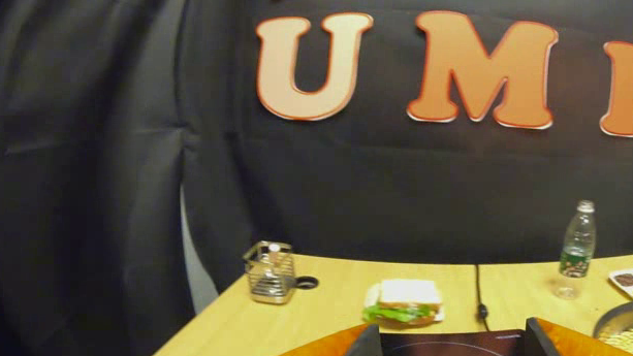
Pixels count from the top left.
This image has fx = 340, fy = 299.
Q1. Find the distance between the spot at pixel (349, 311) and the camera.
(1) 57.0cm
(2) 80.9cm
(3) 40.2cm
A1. 1

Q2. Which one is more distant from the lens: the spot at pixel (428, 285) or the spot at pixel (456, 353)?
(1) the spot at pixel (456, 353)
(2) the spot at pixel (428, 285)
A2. 2

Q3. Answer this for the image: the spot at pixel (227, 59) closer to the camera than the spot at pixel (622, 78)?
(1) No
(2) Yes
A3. 1

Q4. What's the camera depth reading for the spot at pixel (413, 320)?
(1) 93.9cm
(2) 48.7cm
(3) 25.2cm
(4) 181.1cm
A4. 2

